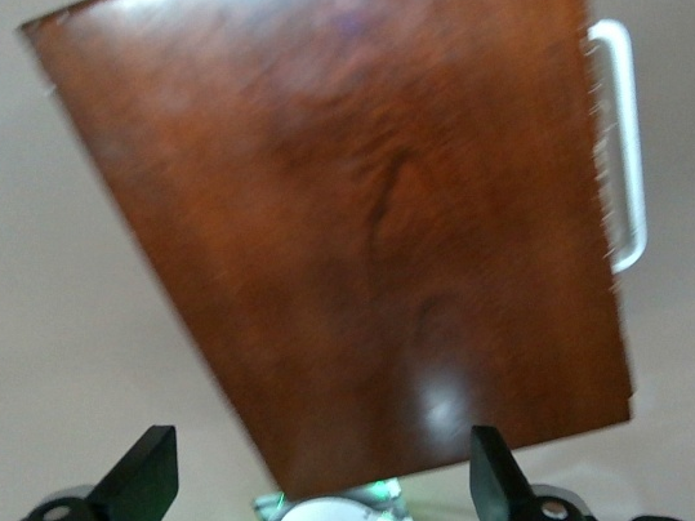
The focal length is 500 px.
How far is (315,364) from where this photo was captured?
0.314m

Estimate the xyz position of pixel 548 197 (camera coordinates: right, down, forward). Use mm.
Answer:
(108, -33, 265)

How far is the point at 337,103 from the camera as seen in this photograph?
24.5 cm

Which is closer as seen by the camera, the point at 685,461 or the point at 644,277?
the point at 644,277

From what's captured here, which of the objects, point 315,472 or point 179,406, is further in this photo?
point 179,406

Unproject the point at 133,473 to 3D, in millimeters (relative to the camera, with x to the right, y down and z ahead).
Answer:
(-53, 53, 125)

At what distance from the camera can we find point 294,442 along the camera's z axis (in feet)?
1.129

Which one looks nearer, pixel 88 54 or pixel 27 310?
pixel 88 54

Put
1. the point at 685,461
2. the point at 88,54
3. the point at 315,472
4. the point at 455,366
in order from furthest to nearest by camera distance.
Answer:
the point at 685,461
the point at 315,472
the point at 455,366
the point at 88,54

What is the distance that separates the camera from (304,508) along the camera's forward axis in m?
0.659

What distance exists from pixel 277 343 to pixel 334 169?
0.115 meters

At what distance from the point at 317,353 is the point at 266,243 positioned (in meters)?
0.079

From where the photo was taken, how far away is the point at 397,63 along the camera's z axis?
237 millimetres

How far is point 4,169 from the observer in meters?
0.477

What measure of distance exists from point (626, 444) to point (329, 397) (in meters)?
0.490

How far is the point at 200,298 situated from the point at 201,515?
1.705ft

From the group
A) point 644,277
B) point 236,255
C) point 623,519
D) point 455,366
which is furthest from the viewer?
point 623,519

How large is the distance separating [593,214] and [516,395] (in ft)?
0.417

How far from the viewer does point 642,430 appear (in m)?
0.612

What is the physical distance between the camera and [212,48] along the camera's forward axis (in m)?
0.235

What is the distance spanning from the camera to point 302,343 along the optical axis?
1.009 ft

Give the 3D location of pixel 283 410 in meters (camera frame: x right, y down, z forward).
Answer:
(-0.042, 0.099, 0.331)

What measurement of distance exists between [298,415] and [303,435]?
1.7 cm
